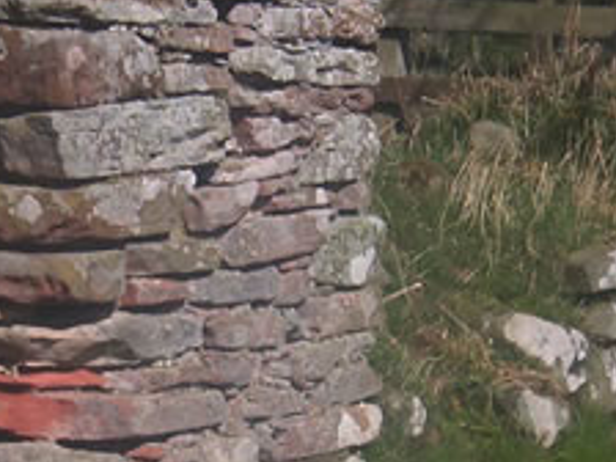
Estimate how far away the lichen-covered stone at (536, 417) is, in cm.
701.2
